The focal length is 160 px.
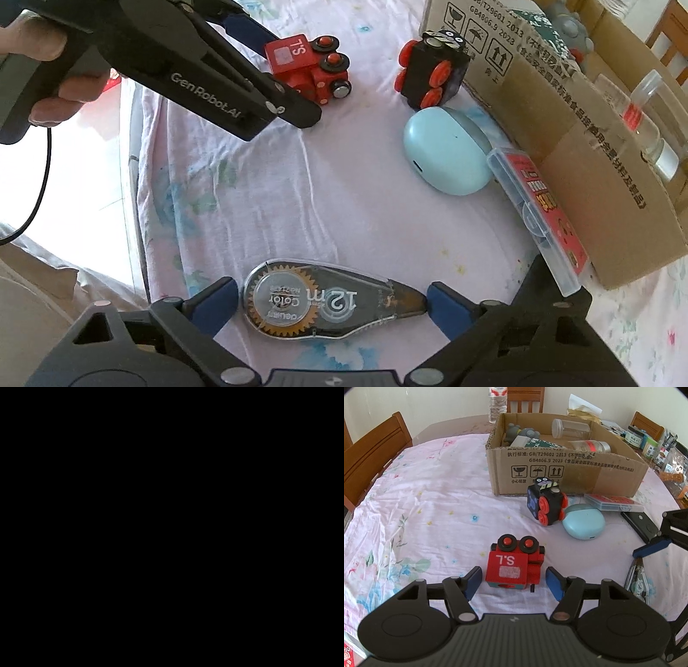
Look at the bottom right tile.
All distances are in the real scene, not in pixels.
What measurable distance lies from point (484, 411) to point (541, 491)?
1.26m

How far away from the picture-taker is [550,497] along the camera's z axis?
15.9 cm

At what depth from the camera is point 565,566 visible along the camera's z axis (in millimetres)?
164

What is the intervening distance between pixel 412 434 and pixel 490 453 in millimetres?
1470

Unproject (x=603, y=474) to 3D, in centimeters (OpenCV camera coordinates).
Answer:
(12.6, -8.1, 19.0)

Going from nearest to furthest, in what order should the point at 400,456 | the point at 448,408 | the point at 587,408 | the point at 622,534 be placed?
the point at 622,534, the point at 400,456, the point at 587,408, the point at 448,408

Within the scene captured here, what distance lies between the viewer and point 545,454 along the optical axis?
0.17 m

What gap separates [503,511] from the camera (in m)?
0.21

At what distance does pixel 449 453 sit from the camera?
31.2 cm

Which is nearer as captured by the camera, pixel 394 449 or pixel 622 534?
pixel 622 534

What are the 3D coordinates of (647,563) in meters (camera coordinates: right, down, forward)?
(0.182, 0.044, 0.159)

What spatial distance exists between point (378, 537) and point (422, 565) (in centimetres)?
10.7

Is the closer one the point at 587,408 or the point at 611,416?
the point at 587,408

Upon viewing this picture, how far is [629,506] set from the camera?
0.18 metres

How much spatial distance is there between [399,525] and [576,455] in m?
0.26

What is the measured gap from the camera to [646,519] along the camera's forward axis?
0.19 metres

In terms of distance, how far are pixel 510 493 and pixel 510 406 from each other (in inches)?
45.20

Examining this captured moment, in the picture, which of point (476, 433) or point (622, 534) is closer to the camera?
point (622, 534)

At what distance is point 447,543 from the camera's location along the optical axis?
180 mm

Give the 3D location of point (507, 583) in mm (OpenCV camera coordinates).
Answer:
(-6, 43, 129)

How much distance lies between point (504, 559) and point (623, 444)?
30.3cm

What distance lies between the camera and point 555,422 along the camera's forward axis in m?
0.31

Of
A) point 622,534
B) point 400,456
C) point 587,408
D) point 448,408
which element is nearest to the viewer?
point 622,534
